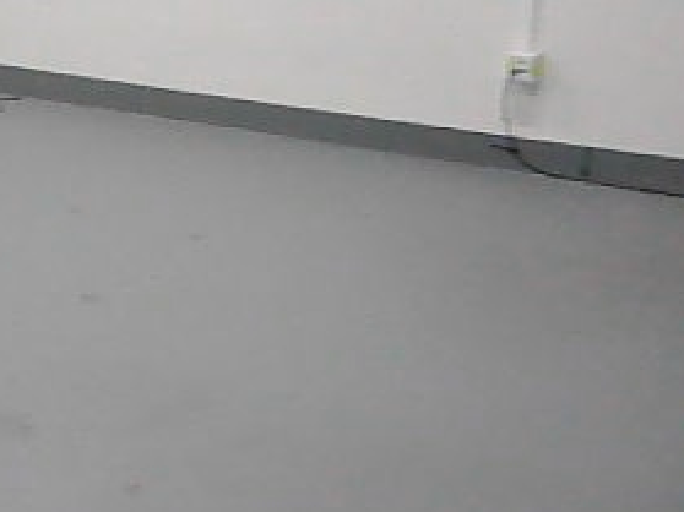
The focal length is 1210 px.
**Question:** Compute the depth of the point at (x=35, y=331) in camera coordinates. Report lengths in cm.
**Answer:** Approx. 227 centimetres

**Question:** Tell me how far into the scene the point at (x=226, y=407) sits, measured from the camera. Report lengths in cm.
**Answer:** Approx. 206 centimetres

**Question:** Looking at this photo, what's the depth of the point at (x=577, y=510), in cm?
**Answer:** Approx. 184 centimetres

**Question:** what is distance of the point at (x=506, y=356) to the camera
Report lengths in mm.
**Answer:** Approx. 2330 millimetres

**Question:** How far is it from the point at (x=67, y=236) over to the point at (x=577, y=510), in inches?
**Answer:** Approx. 56 inches

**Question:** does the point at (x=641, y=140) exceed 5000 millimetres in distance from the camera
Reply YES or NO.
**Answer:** NO

